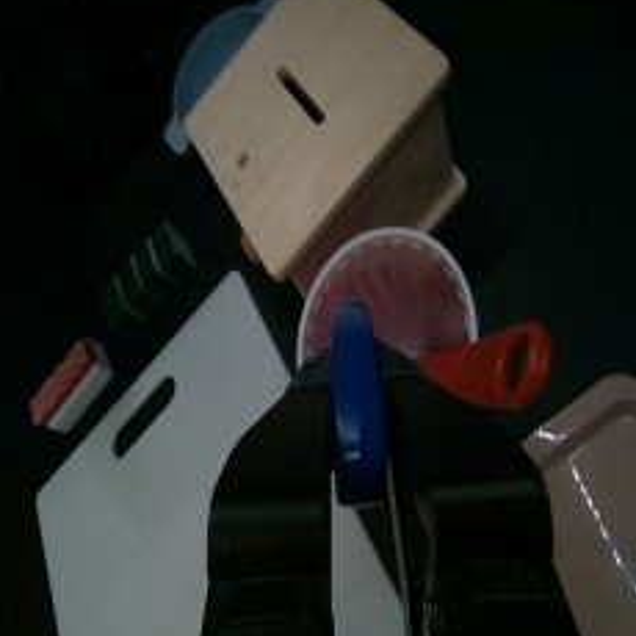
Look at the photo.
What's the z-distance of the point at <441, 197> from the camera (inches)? 13.5
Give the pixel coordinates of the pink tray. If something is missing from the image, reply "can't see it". <626, 474>
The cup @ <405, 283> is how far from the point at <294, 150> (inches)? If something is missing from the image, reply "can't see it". 4.0
